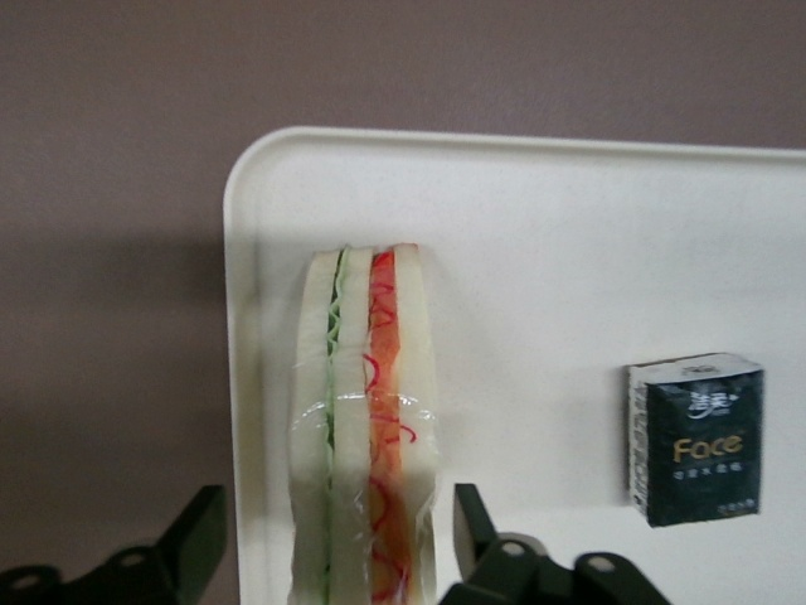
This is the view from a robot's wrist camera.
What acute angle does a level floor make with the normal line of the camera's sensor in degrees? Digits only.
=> 80
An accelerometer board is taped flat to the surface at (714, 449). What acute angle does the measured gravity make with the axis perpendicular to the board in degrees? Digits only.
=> 0
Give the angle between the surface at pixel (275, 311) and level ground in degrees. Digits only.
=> 0
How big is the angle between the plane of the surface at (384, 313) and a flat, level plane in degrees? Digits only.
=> 59
